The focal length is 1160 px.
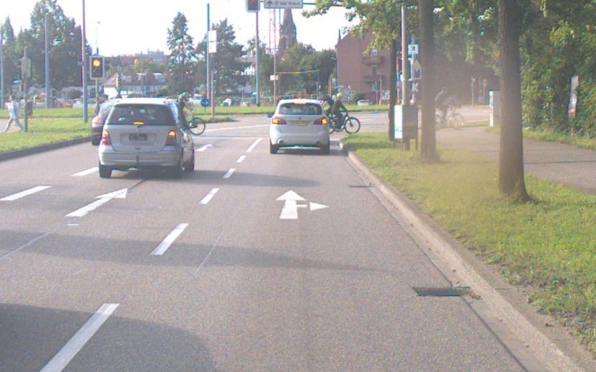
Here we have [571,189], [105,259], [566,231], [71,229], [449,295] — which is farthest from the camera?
[571,189]

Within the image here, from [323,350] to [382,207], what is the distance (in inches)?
417

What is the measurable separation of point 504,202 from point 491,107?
33.1 m

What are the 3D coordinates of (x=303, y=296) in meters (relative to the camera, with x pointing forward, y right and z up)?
(9.66, 0.04, -0.86)

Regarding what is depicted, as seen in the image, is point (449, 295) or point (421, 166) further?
point (421, 166)

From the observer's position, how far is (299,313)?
29.3 feet

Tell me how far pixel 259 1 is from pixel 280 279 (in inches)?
1629

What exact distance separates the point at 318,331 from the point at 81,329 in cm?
164

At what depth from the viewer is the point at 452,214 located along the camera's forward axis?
14.7 meters

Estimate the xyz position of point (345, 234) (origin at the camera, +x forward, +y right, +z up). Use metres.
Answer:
(14.17, 0.58, -0.56)

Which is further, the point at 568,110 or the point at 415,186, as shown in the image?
the point at 568,110

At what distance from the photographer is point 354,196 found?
20140mm

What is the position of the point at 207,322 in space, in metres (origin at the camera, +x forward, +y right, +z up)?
(8.46, -0.64, -0.93)

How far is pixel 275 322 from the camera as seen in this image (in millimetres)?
8517

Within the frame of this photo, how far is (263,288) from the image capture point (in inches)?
394

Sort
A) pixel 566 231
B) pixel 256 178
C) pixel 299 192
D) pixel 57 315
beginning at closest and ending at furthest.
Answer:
pixel 57 315 → pixel 566 231 → pixel 299 192 → pixel 256 178

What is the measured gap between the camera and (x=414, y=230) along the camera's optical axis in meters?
14.7

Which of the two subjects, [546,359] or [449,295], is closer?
[546,359]

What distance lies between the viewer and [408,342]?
7.74 metres

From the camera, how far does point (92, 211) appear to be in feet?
54.8

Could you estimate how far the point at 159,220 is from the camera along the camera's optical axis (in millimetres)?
15728

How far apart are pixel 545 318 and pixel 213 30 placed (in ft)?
195

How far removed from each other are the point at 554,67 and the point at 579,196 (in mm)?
19774
